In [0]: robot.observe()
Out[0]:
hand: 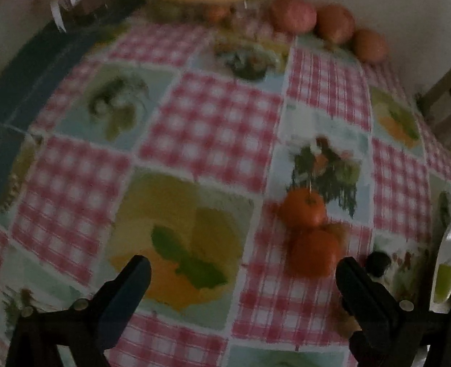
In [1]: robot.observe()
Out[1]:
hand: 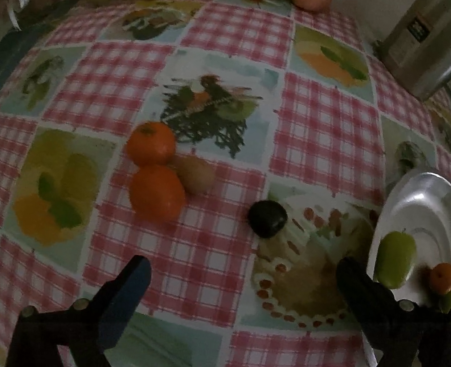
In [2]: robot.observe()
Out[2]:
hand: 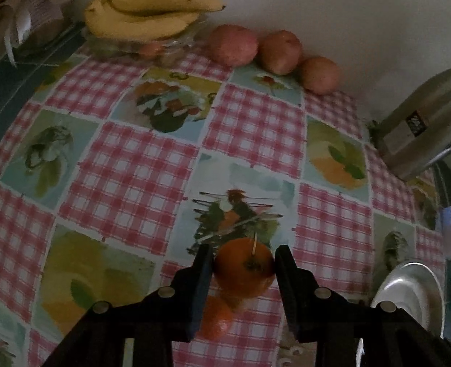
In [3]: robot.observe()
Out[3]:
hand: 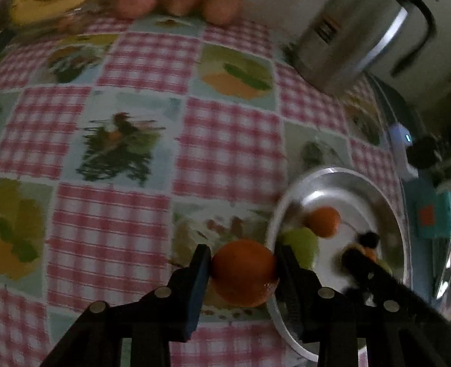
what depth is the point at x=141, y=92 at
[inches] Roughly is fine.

9

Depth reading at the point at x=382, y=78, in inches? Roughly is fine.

17

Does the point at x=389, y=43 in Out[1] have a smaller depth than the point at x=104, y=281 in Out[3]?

No

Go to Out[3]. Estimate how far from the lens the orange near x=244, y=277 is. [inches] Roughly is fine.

4

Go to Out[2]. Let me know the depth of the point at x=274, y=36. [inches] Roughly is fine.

12

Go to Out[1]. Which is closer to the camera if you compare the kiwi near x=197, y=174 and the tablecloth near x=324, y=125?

kiwi

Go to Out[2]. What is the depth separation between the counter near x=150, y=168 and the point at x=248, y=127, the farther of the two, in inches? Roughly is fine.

2

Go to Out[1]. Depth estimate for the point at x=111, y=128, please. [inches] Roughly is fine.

7

